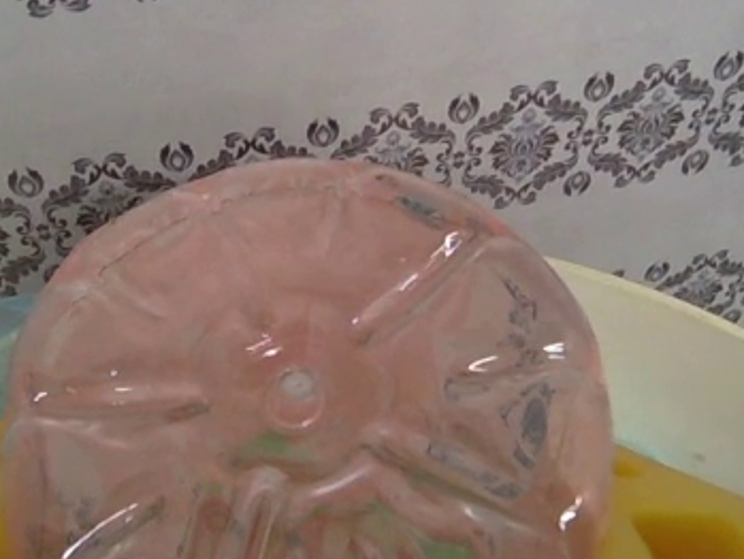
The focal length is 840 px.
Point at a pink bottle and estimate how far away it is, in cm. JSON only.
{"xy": [310, 427], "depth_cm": 7.1}
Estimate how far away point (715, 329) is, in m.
0.176
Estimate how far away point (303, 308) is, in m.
0.078
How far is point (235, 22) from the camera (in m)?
0.299
